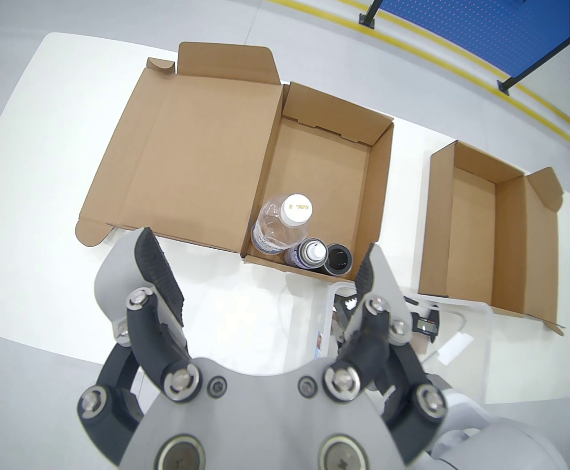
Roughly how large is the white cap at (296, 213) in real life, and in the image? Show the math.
True size ≈ 3.2 cm
Opposite edges: (296, 194), (296, 226)
Apparent size = 226 − 194 = 32 px
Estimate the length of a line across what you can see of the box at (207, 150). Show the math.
True size ≈ 49.5 cm
Opposite edges: (111, 137), (387, 176)
Apparent size = √((387 − 111)² + (176 − 137)²) = 279 px
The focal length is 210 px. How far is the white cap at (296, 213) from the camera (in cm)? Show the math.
Depth = focal length × true size ÷ apparent size = 210 × 3.2 ÷ 32 = 21.0 cm
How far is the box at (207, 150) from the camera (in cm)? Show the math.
Depth = focal length × true size ÷ apparent size = 210 × 49.5 ÷ 279 = 37.3 cm
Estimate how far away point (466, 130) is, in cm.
159.3
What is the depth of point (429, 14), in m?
1.47
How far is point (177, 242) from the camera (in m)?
0.37
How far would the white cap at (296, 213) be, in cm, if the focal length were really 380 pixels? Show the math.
Depth = focal length × true size ÷ apparent size = 380 × 3.2 ÷ 32 = 38.0 cm
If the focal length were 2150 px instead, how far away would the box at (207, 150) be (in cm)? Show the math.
Depth = focal length × true size ÷ apparent size = 2150 × 49.5 ÷ 279 = 381.5 cm
